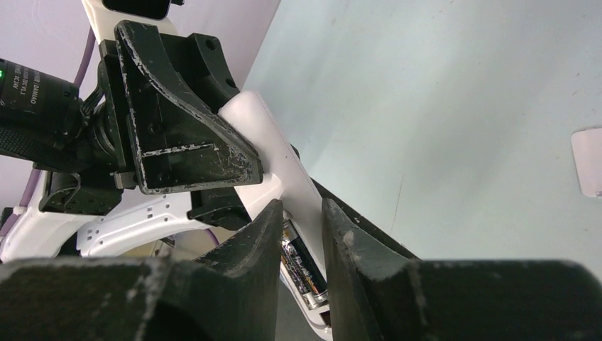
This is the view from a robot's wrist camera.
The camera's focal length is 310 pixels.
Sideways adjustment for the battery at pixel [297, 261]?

left: 0.1 in

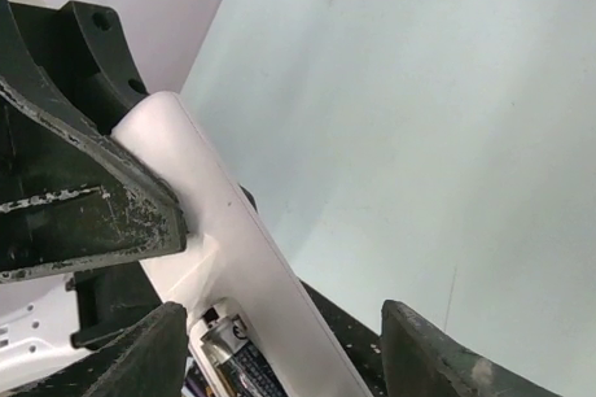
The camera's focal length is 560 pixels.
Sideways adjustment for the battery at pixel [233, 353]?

left: 0.6 in

